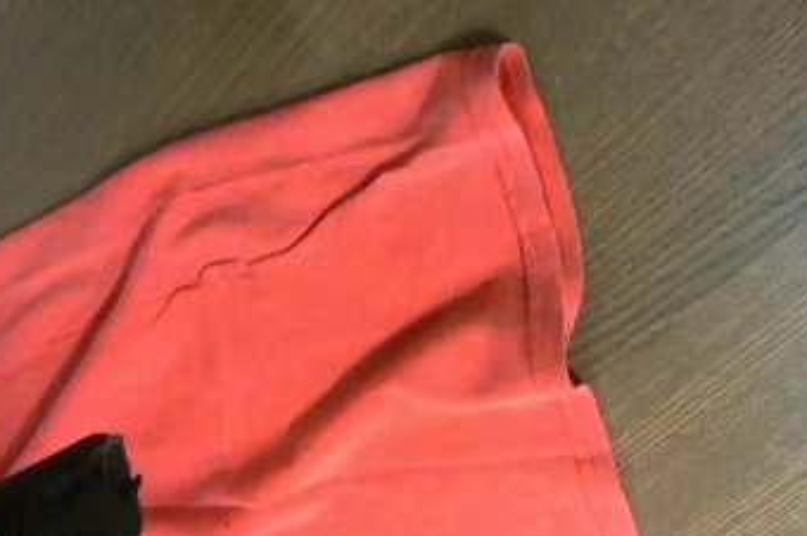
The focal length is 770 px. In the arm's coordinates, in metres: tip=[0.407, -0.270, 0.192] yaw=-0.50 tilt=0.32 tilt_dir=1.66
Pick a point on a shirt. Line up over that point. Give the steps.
Shirt: pixel (511, 84)
Spot straight below the gripper: (591, 207)
Error right in the image ≈ -0.030 m
Error up in the image ≈ 0.044 m
Image right, in the arm's axes = (cos(yaw), sin(yaw)) = (cos(-0.50), sin(-0.50)) = (0.878, -0.479)
Image up, in the arm's axes = (-sin(yaw), cos(yaw)) = (0.479, 0.878)
Move = error right · image right + error up · image up = -0.030 · (0.878, -0.479) + 0.044 · (0.479, 0.878) = (-0.005, 0.053) m
New position = tip + move = (0.407, -0.270) + (-0.005, 0.053) = (0.402, -0.217) m
Distance to move = √((-0.005)² + 0.053²) = 0.053 m
Lined up before the move (within 0.02 m)? 0.053 ≥ 0.02, so no
